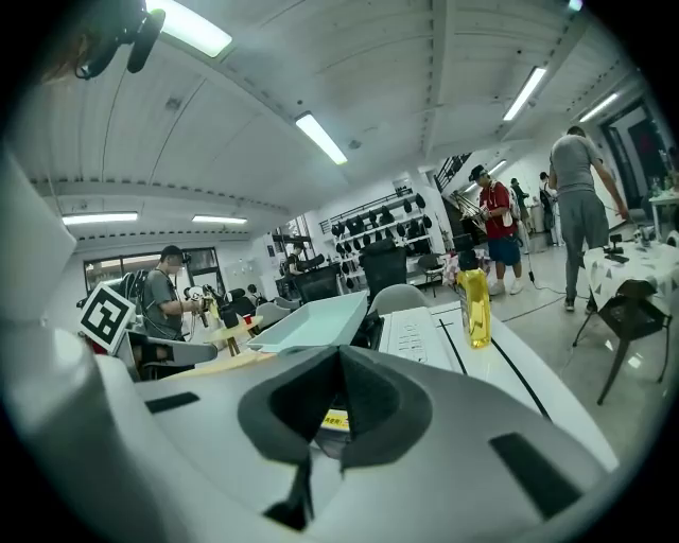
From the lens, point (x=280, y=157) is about 7 ft away.
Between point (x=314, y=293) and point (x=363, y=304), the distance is 5 ft.
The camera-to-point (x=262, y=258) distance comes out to 15 ft.
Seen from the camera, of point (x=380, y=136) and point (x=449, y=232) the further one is point (x=449, y=232).
